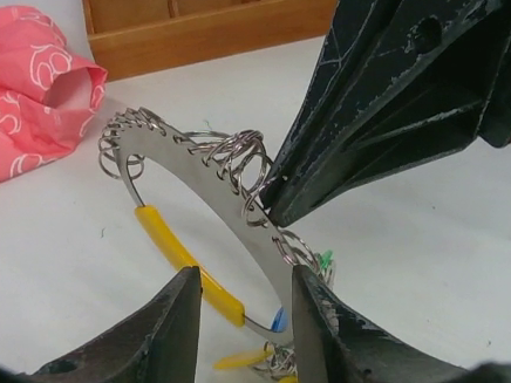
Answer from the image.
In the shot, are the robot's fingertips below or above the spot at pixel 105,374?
Above.
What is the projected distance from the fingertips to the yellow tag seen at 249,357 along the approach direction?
26 millimetres.
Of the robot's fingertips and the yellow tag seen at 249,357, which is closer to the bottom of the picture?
The yellow tag seen at 249,357.
